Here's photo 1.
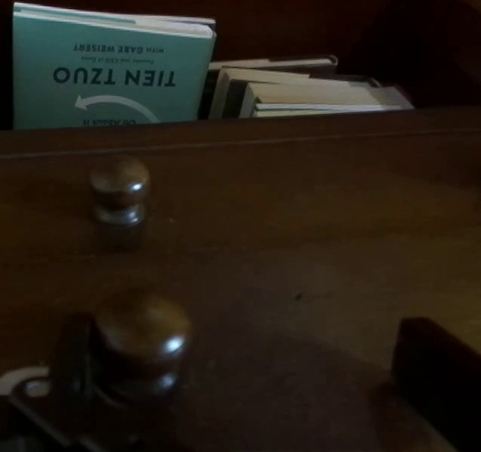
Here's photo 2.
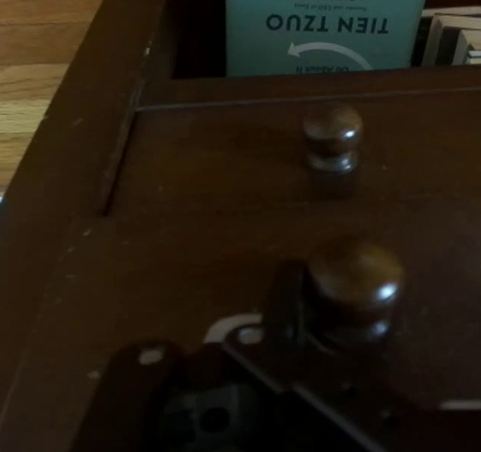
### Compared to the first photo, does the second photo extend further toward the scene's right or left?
Left.

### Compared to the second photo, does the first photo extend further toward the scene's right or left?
Right.

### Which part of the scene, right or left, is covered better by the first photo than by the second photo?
Right.

